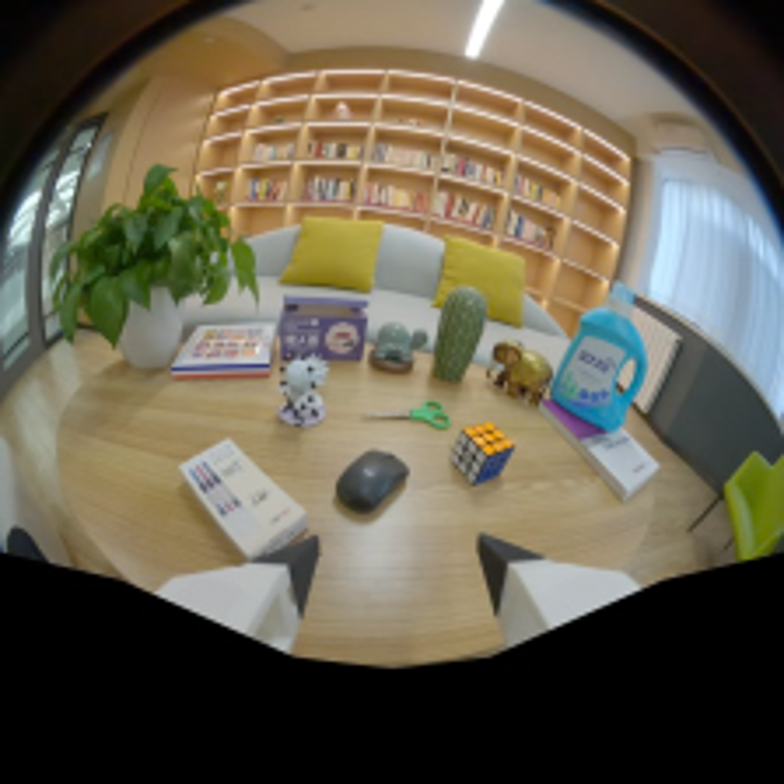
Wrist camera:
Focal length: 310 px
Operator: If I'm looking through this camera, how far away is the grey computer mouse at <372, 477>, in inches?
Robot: Somewhere near 12.2 inches.
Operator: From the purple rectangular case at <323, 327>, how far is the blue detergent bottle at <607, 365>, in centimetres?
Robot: About 52.0 centimetres, straight-line.
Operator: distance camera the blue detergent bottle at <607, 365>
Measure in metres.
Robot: Depth: 0.446 metres.
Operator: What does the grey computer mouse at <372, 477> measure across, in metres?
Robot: Maybe 0.052 metres.
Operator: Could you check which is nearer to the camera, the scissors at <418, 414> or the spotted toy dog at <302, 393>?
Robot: Looks like the spotted toy dog.
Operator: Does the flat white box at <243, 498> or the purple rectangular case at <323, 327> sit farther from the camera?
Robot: The purple rectangular case is more distant.
